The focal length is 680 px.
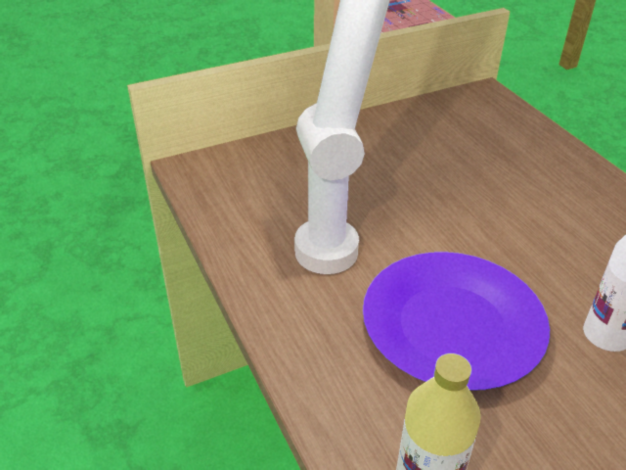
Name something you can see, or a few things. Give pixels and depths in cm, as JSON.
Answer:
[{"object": "bottle", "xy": [440, 419], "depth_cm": 59.2}, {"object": "plate", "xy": [456, 317], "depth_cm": 89.7}]

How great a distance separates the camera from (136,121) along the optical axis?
1.113 metres

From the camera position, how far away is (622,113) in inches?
99.16

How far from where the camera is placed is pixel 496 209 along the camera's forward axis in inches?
42.40

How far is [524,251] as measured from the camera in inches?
39.48

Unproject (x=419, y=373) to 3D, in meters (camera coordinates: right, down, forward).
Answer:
(0.126, 0.164, 0.809)

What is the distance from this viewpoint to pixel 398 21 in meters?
1.994

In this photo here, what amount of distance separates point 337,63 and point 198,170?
17.33 inches

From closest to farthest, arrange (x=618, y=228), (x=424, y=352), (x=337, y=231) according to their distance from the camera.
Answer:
(x=424, y=352)
(x=337, y=231)
(x=618, y=228)

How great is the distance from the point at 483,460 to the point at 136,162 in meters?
1.768

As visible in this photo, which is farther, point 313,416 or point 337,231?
point 337,231

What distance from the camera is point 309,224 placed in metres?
0.946

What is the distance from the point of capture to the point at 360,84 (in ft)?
2.613

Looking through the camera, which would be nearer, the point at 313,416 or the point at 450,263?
the point at 313,416

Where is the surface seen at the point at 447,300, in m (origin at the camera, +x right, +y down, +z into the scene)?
(0.182, 0.088, 0.921)

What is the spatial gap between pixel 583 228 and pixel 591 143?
1.464 metres

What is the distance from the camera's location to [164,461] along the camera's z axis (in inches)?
56.52

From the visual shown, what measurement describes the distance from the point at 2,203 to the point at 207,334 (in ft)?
3.221
